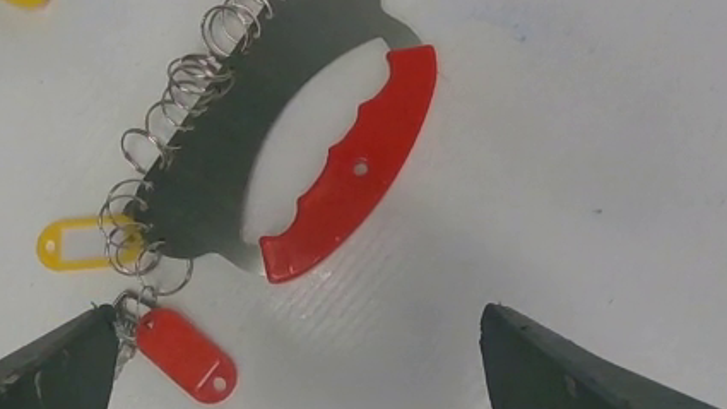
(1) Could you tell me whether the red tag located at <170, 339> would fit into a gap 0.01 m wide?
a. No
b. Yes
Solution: a.
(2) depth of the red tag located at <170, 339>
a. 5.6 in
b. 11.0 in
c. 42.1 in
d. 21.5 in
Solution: b.
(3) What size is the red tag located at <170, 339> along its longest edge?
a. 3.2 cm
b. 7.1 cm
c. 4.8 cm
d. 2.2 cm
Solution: c.
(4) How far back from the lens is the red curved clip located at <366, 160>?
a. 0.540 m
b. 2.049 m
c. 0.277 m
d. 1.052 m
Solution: c.
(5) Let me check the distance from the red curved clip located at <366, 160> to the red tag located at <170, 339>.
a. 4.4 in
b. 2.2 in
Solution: a.
